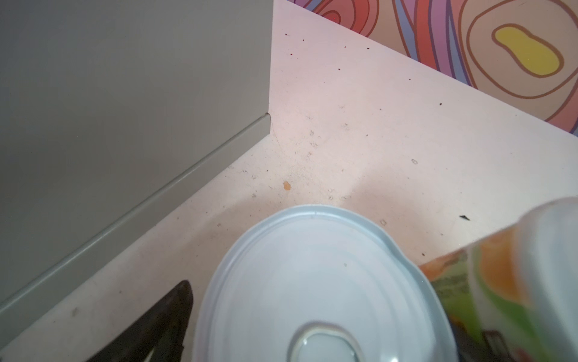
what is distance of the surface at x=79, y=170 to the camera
The depth of the surface at x=79, y=170 is 8 centimeters.
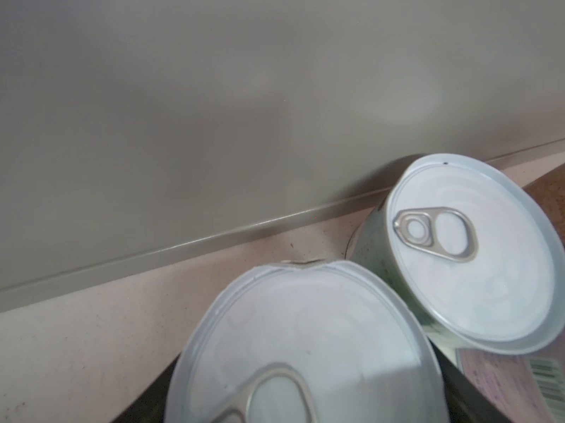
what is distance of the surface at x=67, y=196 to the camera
The depth of the surface at x=67, y=196 is 8 centimeters.
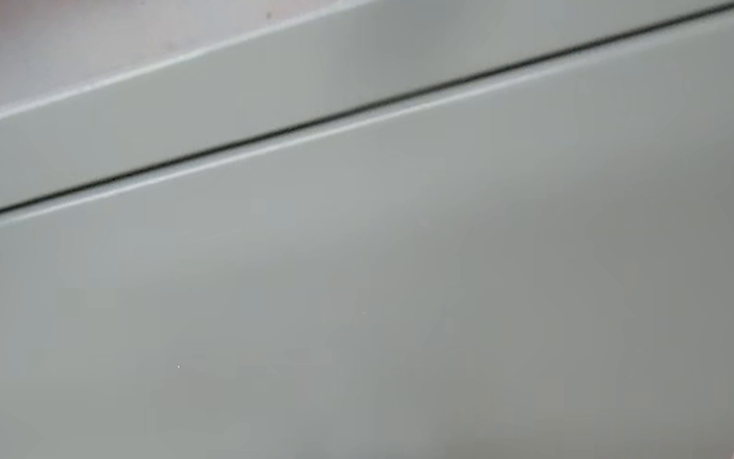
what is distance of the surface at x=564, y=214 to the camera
The depth of the surface at x=564, y=214 is 16 centimeters.
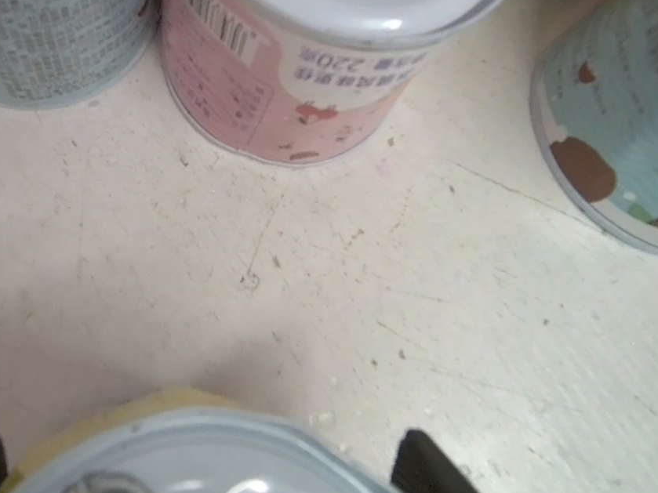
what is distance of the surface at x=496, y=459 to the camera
The depth of the surface at x=496, y=459 is 15 centimeters.
